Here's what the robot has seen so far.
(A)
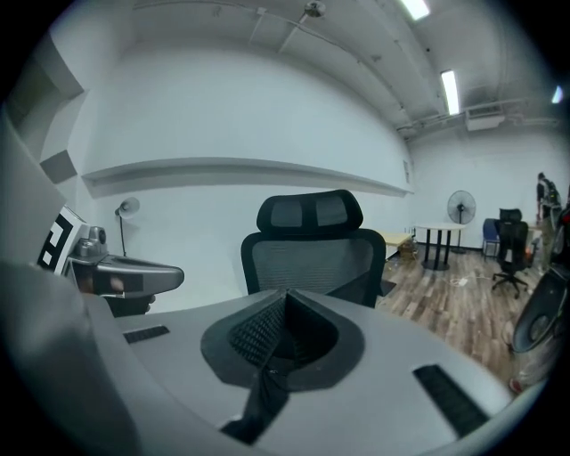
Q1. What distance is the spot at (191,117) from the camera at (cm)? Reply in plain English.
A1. The spot at (191,117) sits about 66.1 cm away.

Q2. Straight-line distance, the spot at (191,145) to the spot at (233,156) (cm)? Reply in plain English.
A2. Approximately 29.1 cm.

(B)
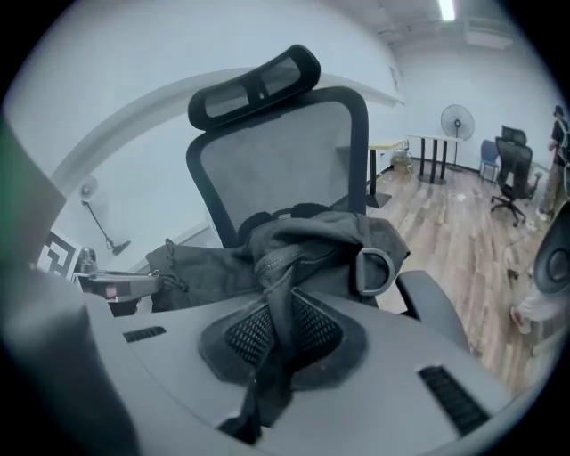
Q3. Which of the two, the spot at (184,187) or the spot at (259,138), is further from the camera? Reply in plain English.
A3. I think the spot at (184,187).

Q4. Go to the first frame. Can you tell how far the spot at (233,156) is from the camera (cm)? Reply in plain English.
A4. About 81.7 cm from the camera.

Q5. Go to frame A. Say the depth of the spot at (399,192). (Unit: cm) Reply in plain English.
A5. The spot at (399,192) sits about 233.9 cm away.

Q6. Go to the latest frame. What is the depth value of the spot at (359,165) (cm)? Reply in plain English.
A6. Roughly 29.3 cm from the viewpoint.

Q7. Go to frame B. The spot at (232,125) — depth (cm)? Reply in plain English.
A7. About 30.8 cm from the camera.

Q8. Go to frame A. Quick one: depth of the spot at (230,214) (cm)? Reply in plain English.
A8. Maybe 94.4 cm.

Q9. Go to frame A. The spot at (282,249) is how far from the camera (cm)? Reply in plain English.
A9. 49.0 cm.

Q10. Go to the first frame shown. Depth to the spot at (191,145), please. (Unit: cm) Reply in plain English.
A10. Depth: 69.1 cm.

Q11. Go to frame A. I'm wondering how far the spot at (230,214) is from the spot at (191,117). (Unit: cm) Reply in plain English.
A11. Approximately 76.7 cm.

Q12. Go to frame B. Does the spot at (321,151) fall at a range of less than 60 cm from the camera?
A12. yes

